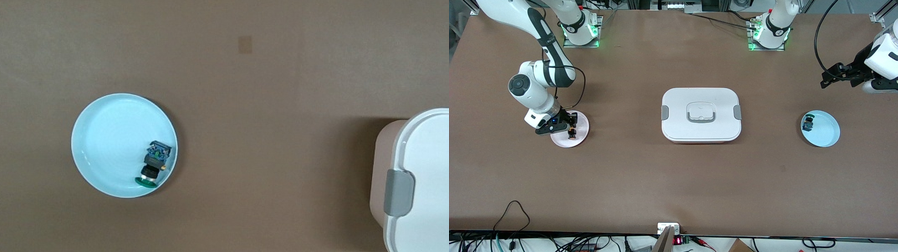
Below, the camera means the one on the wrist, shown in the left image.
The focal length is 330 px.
Determine whether the blue plate at 106,146 is narrower than 400 mm. Yes or no? -> yes
